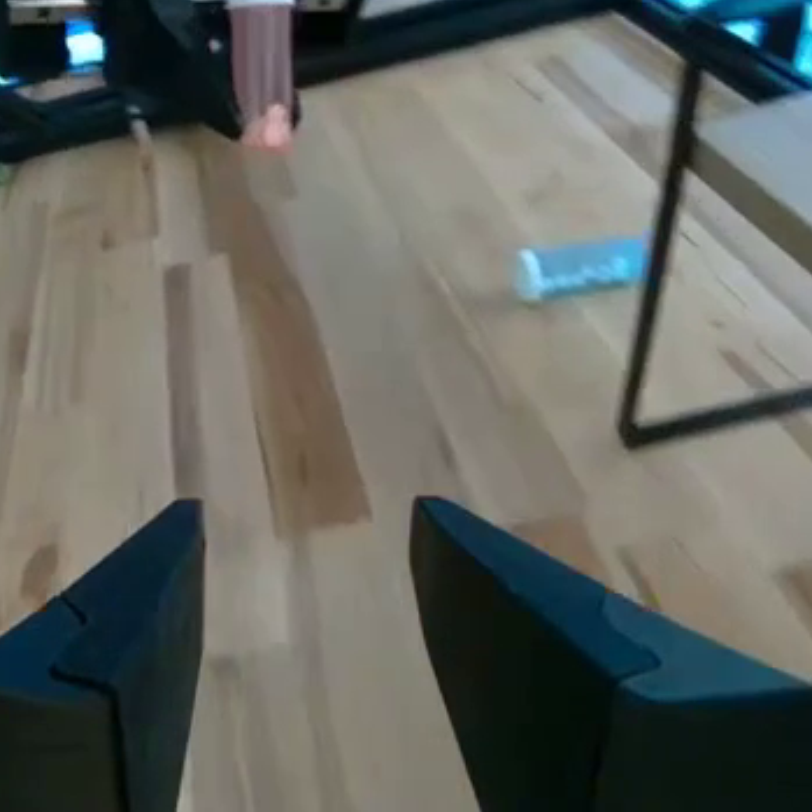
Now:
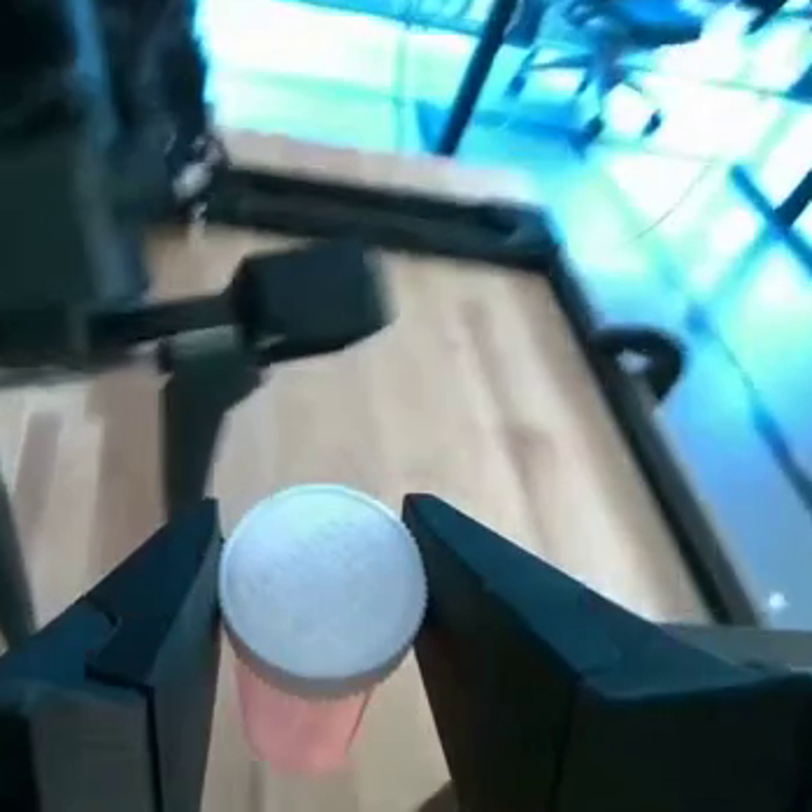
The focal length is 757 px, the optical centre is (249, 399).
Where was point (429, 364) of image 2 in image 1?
[519, 115]
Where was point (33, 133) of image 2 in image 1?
moved
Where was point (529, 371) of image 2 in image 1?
[627, 84]
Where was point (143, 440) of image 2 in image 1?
[264, 255]
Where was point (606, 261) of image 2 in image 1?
hidden
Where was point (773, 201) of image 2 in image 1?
out of view
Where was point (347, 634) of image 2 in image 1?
moved
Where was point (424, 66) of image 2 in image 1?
out of view
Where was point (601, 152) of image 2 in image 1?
out of view
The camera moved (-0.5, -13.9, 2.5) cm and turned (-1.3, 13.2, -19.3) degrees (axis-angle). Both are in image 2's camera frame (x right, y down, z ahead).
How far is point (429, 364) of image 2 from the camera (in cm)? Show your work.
In image 1: (519, 115)
Lens distortion: small
Without the rotation = (519, 115) rotated by (1.3, -13.2, 19.3) degrees = (414, 186)
Shift in y = 186 − 364 = -178 px
Pixels from centre = 186 − 399 = -213 px
Depth = (focal length × move down − pixels from centre × move ahead) / shift = (757 × (-13.9) − (-213) × 2.5) / (-178) = (-10522.3 − (-532.5)) / (-178) = -9989.8 / (-178) = 56.1 cm
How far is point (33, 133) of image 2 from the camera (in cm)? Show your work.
In image 1: it moved, so can't triangulate
Depth ≈ 15.7 cm
